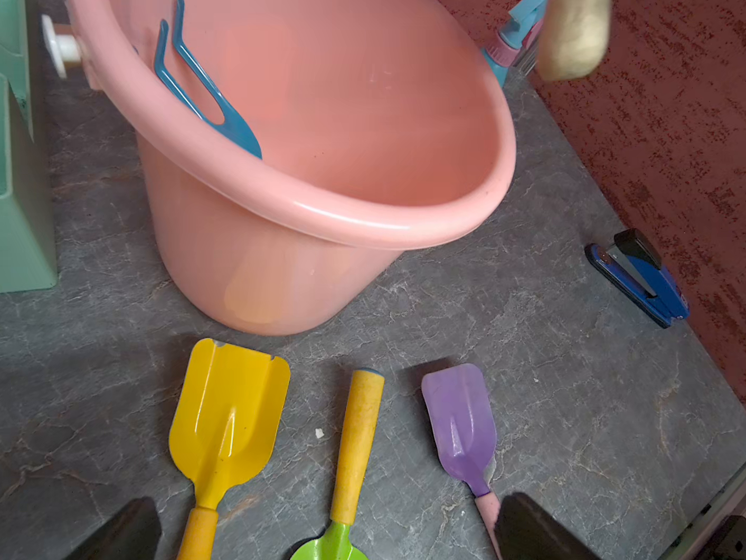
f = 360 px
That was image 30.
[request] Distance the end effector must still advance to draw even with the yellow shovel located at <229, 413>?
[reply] About 13.2cm.
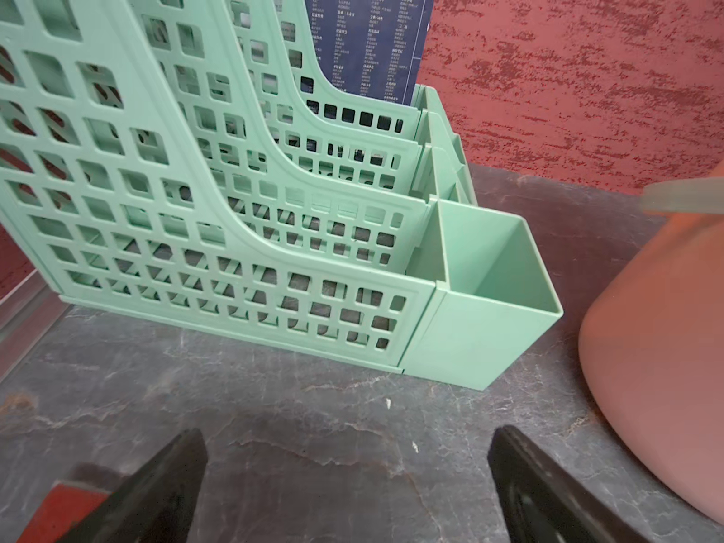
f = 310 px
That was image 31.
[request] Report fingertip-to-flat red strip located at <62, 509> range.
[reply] About 14.8cm.
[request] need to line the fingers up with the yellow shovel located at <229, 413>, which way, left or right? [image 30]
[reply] Left.
